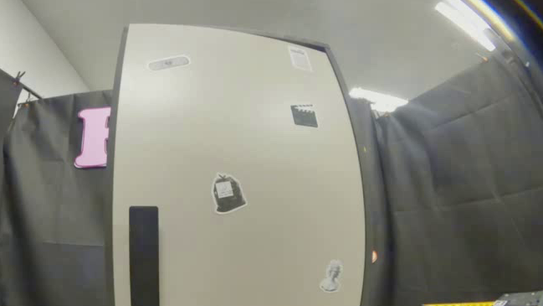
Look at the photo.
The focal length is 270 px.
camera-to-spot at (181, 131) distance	35.0 cm
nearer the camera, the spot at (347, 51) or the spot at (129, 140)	The spot at (129, 140)
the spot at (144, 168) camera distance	31.1 cm
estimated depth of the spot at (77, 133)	99.5 cm
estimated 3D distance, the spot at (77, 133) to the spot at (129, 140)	96.6 cm
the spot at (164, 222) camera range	29.5 cm
